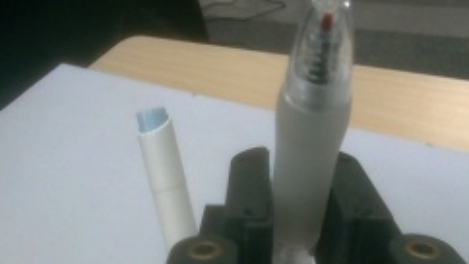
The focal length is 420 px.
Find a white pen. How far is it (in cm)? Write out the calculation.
Position in the image: (165, 175)
Opposite edges: (148, 181), (184, 172)
Size in the image = sqrt((184 - 148)**2 + (181 - 172)**2) = 37 px
Physical size ~ 1.2 cm
Depth = focal length * physical size / size in the image = 420 * 1.2 / 37 = 13.6 cm
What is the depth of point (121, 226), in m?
0.282
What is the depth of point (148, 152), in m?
0.142
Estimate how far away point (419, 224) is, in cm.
23.5
